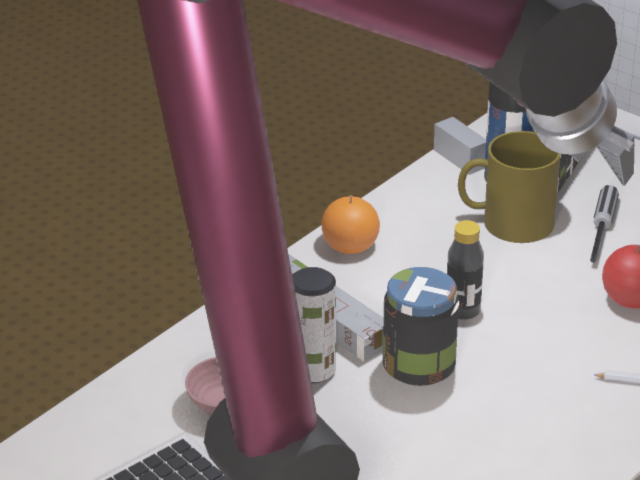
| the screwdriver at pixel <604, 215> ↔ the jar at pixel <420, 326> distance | 0.41 meters. |
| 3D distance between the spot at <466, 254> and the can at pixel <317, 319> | 0.22 meters. |
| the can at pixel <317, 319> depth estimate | 2.01 meters. |
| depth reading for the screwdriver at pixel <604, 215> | 2.30 meters. |
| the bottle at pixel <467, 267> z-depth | 2.12 meters. |
